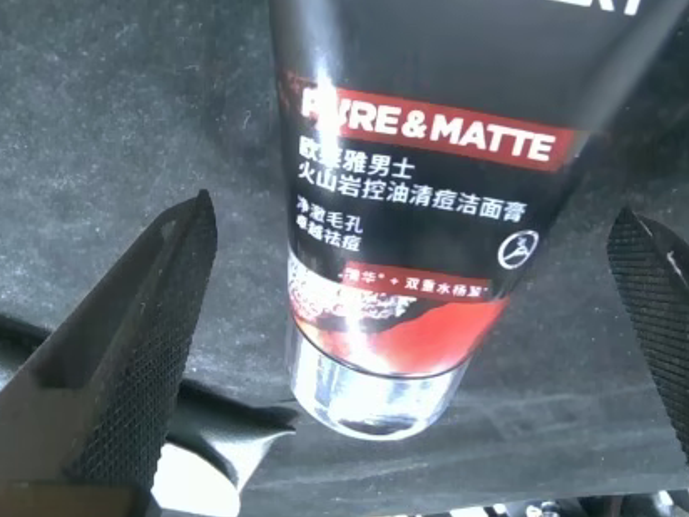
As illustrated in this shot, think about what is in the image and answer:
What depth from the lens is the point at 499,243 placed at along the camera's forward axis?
100 millimetres

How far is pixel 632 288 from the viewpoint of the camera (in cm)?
11.4

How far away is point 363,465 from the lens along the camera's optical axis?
32.1cm

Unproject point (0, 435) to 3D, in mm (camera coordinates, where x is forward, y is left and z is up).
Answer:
(72, 44, -23)

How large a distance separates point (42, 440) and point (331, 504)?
1.238ft

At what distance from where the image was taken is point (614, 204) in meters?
0.13

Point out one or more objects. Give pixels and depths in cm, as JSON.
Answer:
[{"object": "tube", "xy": [417, 161], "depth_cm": 9.2}]

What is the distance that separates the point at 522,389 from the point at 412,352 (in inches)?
4.84

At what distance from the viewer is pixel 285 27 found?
0.09 meters

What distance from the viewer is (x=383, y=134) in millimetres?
90

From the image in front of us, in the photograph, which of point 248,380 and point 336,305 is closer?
point 336,305

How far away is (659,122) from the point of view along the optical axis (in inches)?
4.31

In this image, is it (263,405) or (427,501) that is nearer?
(263,405)

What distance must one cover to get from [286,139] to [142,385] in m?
0.05

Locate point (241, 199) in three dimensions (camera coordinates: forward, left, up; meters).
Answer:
(0.143, 0.027, 0.015)

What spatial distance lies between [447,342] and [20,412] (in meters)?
0.08

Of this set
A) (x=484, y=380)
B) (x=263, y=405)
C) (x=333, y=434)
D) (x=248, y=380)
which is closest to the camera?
(x=484, y=380)

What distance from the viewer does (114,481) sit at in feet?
0.25
